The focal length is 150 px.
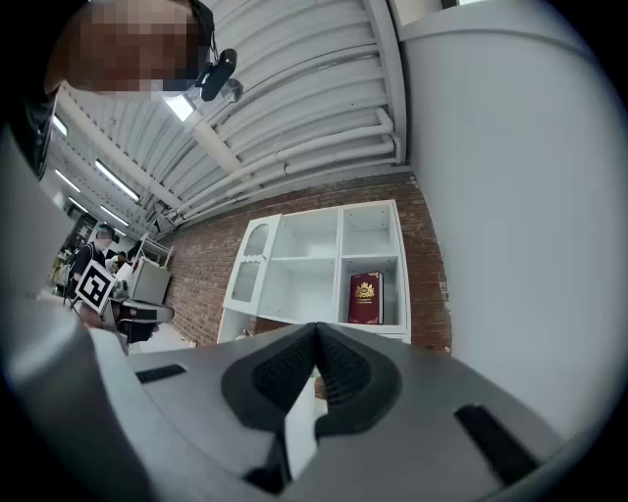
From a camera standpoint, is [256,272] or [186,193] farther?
[186,193]

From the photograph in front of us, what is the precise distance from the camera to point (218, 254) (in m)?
1.655

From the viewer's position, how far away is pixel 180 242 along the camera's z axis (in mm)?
2467

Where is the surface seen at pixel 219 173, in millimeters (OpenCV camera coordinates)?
(-1493, -1195, 1886)

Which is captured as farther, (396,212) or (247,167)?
(247,167)

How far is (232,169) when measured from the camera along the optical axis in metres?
1.609

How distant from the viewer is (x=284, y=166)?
4.454 ft

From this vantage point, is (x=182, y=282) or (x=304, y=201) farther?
(x=182, y=282)

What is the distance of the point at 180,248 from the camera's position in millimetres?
2325

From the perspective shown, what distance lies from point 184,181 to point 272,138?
6.535 feet

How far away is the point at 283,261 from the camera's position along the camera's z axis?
84.3 centimetres

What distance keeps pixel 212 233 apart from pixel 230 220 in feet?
1.270

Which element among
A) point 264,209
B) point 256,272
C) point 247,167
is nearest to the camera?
point 256,272

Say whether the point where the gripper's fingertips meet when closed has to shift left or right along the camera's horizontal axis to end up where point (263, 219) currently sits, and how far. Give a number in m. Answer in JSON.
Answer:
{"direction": "left", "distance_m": 0.383}

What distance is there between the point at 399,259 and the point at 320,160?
1.090 m

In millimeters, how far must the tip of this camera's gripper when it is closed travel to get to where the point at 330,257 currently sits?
624

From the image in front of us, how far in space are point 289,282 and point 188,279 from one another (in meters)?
1.782

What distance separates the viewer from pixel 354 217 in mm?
881

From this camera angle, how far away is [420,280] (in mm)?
788

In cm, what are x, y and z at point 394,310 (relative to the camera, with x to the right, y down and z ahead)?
(41.1, 31.3, 69.8)

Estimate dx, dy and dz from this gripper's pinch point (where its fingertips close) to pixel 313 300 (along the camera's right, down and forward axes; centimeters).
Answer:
(-1.3, 26.0, 80.1)

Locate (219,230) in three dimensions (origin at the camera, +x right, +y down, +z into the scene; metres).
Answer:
(-1.406, -0.289, 1.912)

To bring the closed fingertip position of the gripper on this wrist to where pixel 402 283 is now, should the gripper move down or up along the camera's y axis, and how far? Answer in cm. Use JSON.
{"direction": "down", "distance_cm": 8.3}

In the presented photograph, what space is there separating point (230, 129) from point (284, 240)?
1.595 m

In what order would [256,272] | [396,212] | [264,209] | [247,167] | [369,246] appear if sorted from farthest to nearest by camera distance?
[264,209] → [247,167] → [369,246] → [256,272] → [396,212]

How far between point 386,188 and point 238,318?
155.8 centimetres

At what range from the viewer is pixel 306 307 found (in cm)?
90.2
